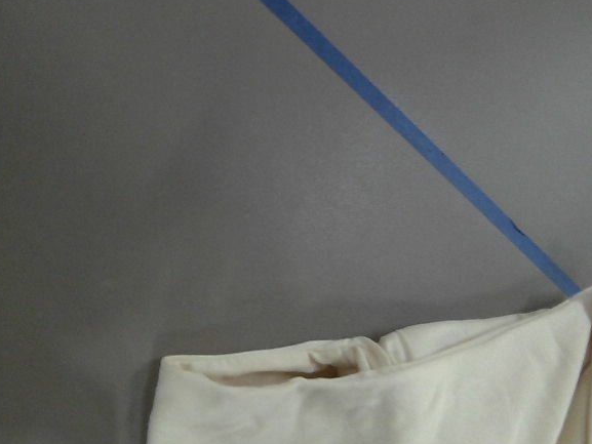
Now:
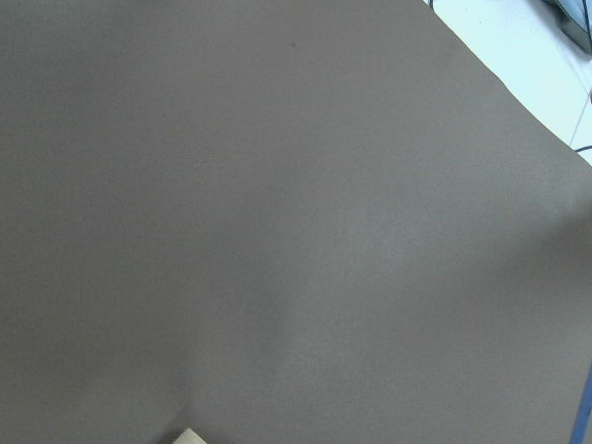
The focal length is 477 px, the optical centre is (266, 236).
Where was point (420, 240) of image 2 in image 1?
out of view
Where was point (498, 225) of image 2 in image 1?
out of view
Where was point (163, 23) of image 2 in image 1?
out of view
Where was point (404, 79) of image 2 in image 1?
out of view
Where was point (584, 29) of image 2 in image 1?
out of view
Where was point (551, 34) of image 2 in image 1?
out of view
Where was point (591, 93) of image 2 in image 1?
out of view
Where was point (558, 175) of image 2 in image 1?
out of view
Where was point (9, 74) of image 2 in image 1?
out of view
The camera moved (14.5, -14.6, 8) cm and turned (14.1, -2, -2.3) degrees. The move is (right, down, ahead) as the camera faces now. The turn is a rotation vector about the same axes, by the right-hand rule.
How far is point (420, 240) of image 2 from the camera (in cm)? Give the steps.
Match in image 1: out of view, so can't triangulate
Depth by eye ≈ 27.1 cm
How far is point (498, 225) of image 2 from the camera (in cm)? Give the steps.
Match in image 1: out of view, so can't triangulate
Depth by eye ≈ 30.1 cm
